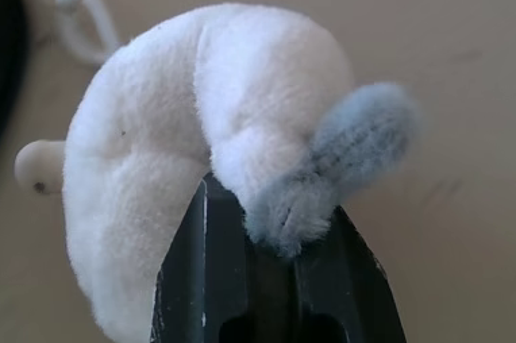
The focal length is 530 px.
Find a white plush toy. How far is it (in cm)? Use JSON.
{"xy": [129, 108], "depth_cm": 12.0}
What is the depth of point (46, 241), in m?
0.15
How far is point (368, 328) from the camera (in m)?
0.08
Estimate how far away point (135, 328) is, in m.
0.12
